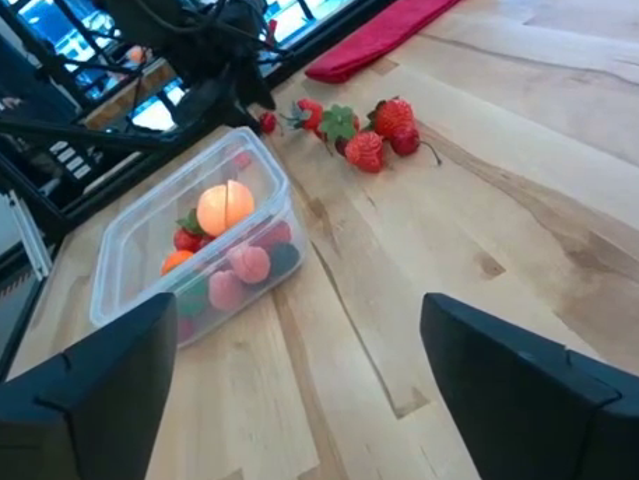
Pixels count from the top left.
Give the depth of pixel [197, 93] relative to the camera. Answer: The depth is 459mm.
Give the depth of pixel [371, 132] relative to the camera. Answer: The depth is 379mm.
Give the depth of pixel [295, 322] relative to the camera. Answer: The depth is 302mm.
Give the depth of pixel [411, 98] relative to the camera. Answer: The depth is 440mm.
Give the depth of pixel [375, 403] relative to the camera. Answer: The depth is 233mm.
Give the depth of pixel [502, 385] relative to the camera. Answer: The depth is 82mm.
